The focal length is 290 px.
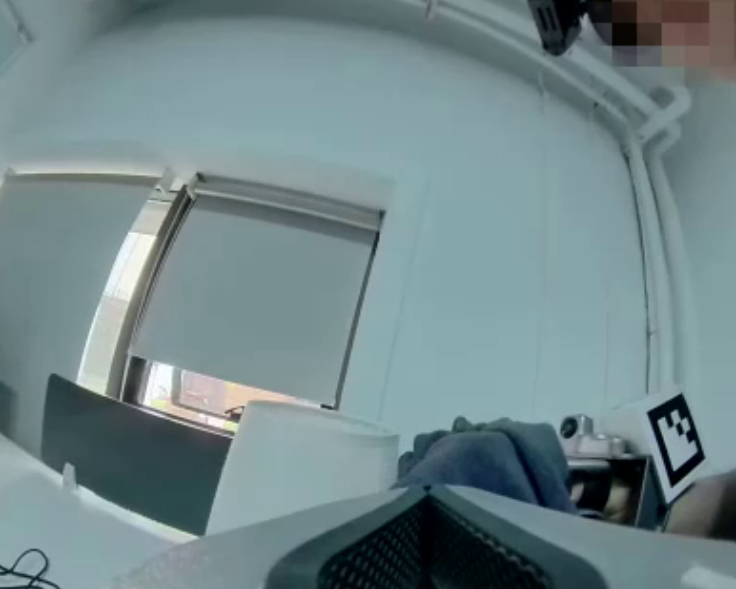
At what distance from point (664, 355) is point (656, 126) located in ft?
4.222

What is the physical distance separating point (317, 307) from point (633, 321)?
1127mm

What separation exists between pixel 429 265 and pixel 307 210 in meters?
0.480

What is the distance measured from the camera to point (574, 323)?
0.754m

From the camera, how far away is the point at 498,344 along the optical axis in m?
0.718

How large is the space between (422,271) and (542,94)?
4.060 feet

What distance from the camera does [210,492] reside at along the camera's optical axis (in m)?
0.512

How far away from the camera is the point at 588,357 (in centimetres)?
71.8

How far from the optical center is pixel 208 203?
40.91 inches

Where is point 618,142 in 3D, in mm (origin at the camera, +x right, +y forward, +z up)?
(1269, 1134, 904)

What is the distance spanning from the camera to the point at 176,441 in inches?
21.49

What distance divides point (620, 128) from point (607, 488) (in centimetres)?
193.1

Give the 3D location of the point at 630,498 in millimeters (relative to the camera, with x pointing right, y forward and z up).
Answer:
(146, 94, -114)

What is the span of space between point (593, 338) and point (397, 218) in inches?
28.82

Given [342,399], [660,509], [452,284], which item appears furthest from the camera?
[452,284]

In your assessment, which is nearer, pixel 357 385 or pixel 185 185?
pixel 357 385

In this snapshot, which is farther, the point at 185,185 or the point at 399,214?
the point at 185,185

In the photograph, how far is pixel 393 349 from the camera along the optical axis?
70.2 centimetres

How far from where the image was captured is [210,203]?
1039mm

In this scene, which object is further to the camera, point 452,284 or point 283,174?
point 283,174

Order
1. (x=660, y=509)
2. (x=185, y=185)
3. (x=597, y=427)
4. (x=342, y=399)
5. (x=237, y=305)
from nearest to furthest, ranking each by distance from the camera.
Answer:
1. (x=660, y=509)
2. (x=597, y=427)
3. (x=342, y=399)
4. (x=237, y=305)
5. (x=185, y=185)

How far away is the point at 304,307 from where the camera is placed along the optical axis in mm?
904

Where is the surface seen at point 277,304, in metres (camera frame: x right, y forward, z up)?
(-0.281, 0.908, -0.025)
